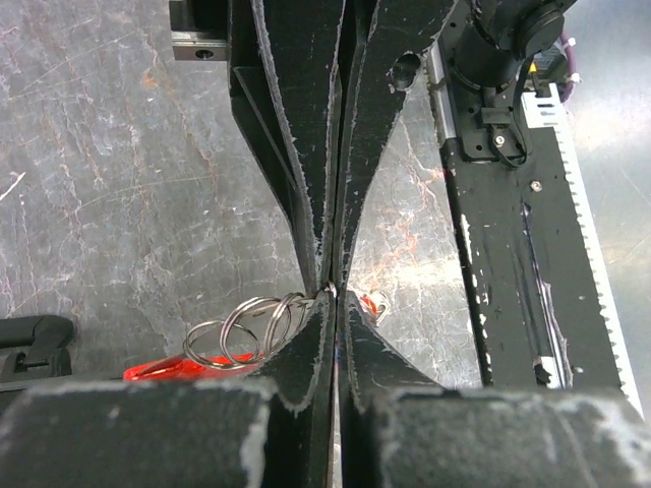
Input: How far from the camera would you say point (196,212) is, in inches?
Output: Close to 15 in.
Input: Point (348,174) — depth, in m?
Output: 0.12 m, roughly.
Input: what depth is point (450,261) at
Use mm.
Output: Somewhere near 385 mm.
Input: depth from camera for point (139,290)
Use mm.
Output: I'd estimate 362 mm.
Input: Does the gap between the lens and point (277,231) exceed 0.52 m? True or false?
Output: false
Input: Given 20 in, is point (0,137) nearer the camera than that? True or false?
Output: true
